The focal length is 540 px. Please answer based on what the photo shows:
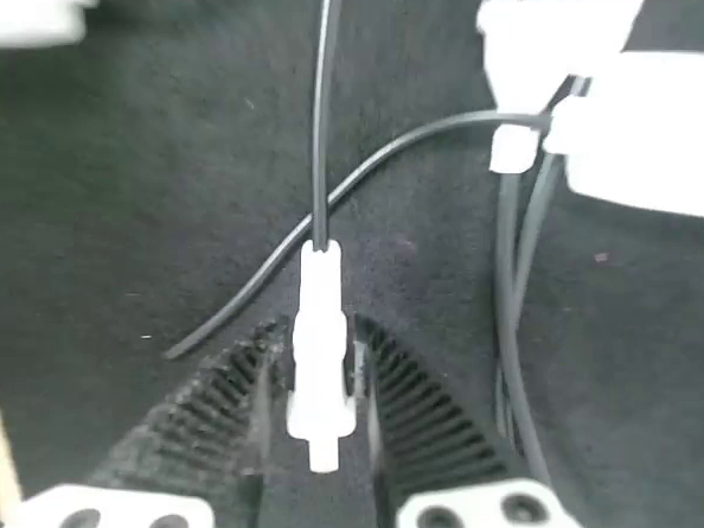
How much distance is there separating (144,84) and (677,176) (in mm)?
128

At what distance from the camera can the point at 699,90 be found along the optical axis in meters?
0.11

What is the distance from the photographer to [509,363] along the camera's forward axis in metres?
0.16

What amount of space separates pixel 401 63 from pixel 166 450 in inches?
3.94

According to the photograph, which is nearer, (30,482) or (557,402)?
(557,402)

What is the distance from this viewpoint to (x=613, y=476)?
17.7cm

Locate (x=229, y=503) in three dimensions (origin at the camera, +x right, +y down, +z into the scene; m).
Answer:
(-0.018, 0.035, 0.080)

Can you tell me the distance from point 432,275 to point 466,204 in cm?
2.3

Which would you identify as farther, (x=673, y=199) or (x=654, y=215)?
(x=654, y=215)

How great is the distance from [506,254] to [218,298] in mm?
84

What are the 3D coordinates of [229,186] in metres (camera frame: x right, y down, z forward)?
(-0.033, -0.021, 0.147)

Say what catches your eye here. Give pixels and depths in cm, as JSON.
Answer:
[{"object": "small white two-prong plug", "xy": [319, 381], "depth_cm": 11.6}]

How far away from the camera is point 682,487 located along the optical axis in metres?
0.18

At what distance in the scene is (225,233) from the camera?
15.2 centimetres

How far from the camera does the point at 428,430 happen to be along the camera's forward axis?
0.09 meters

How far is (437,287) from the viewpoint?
15.5cm

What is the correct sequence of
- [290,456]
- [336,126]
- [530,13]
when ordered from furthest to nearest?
1. [290,456]
2. [336,126]
3. [530,13]

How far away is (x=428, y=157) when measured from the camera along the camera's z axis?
0.462 ft
